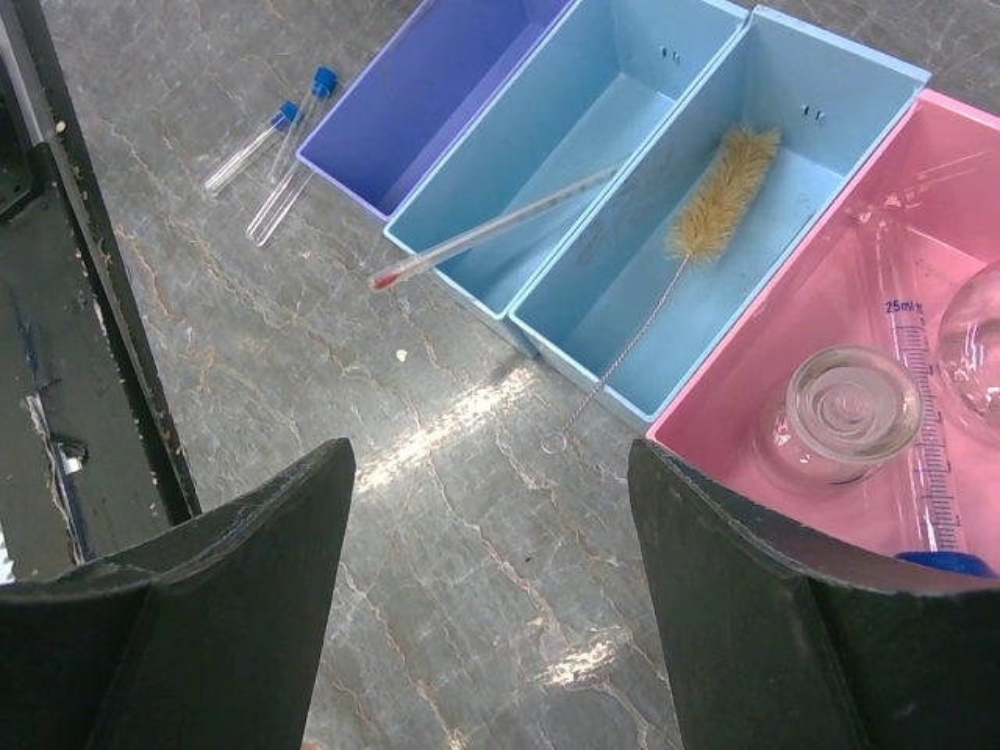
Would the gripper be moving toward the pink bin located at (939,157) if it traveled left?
no
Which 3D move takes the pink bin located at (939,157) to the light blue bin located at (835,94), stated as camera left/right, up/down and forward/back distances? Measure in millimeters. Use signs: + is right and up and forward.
[-33, 32, 16]
